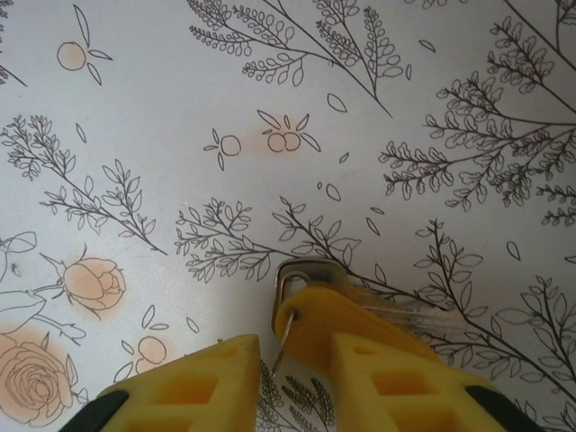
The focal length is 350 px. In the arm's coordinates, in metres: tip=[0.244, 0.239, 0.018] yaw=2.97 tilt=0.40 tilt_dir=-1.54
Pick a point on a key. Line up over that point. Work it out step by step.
Key: at (315, 310)
Going straight down, the gripper lands at: (295, 349)
Error right in the image ≈ 0.006 m
Error up in the image ≈ 0.011 m
Image right, in the arm's axes = (cos(yaw), sin(yaw)) = (cos(2.97), sin(2.97)) = (-0.985, 0.171)
Image up, in the arm's axes = (-sin(yaw), cos(yaw)) = (-0.171, -0.985)
Move = error right · image right + error up · image up = 0.006 · (-0.985, 0.171) + 0.011 · (-0.171, -0.985) = (-0.008, -0.010) m
Goal = tip + move = (0.244, 0.239) + (-0.008, -0.010) = (0.236, 0.229) m
Length of the move = √((-0.008)² + (-0.010)²) = 0.013 m
Lined up to begin with (within 0.02 m)? 0.013 < 0.02, so yes
